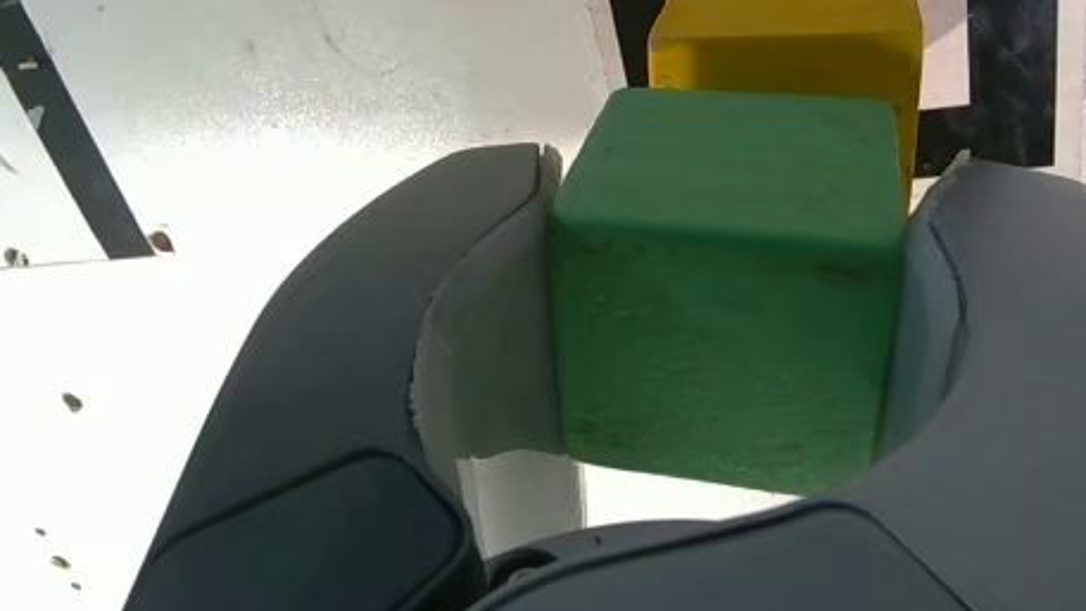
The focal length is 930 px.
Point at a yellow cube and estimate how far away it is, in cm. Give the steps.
Position in the image: (832, 29)
Opposite edges: (649, 77), (918, 77)
Size in the image = 918 − 649 = 269 px
Physical size ≈ 3.9 cm
Distance = focal length × physical size / size in the image = 930 × 3.9 / 269 = 13.5 cm
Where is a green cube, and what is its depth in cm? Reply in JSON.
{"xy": [725, 224], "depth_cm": 10.1}
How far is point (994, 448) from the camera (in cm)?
6.5
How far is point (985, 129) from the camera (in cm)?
21.7
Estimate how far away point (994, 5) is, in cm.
20.2
